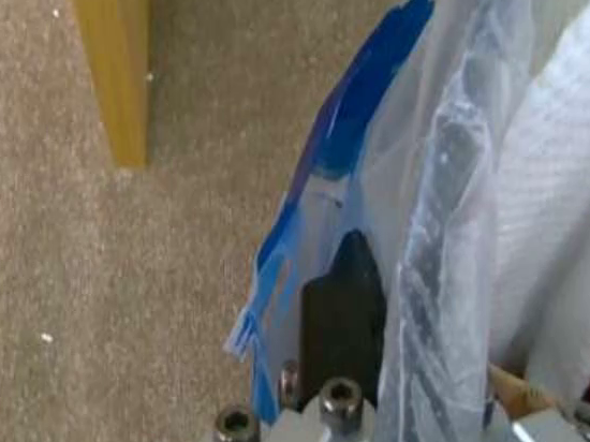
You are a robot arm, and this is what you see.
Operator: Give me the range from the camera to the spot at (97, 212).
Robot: It's about 40.8 centimetres away.
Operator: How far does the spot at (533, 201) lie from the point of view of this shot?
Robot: Depth: 11.7 centimetres.
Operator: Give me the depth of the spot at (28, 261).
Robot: Around 38.9 centimetres.
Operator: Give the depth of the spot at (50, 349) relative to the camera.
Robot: The camera is 37.0 centimetres from the spot at (50, 349).
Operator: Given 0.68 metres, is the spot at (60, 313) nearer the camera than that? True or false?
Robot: true
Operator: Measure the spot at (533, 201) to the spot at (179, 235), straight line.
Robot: That's roughly 32.7 centimetres.
